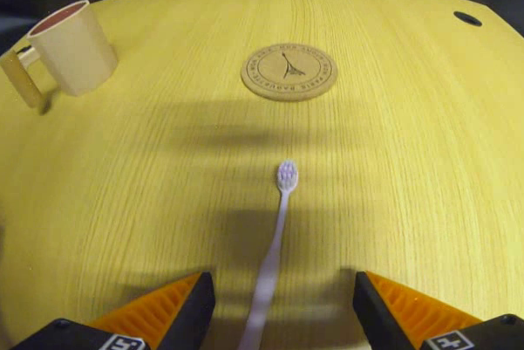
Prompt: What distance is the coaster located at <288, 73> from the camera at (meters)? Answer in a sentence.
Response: The estimated depth of the coaster located at <288, 73> from the camera is 0.253 m.

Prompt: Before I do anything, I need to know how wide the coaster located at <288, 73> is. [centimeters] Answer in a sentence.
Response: Measured across, the coaster located at <288, 73> comes to 9.1 cm.

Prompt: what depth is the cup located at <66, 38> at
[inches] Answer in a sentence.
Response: From the viewpoint of this photo, the cup located at <66, 38> is 7.6 in away.

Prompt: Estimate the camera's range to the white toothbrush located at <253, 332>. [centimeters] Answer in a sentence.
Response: The depth of the white toothbrush located at <253, 332> is 13.7 cm.

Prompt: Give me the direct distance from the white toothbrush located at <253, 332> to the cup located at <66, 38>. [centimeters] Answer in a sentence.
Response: As the crow flies, the white toothbrush located at <253, 332> to the cup located at <66, 38> is 31.7 cm.

